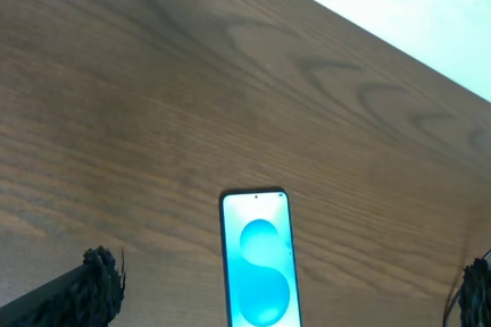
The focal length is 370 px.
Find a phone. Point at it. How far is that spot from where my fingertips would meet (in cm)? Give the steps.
Where the fingertips would meet: at (287, 283), depth: about 9.5 cm
Phone: at (259, 263), depth: about 36.4 cm
Ahead = object depth - fingertip depth = 36.4 - 9.5 = 26.9 cm
Right of the fingertips: about -3.1 cm
Down from the fingertips: about 7.6 cm
Total distance = sqrt(ahead^2 + right^2 + down^2) = sqrt(26.9^2 + (-3.1)^2 + 7.6^2) = 28.1 cm
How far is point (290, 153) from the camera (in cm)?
42.1
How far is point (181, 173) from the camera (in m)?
0.352
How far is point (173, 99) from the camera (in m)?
0.364
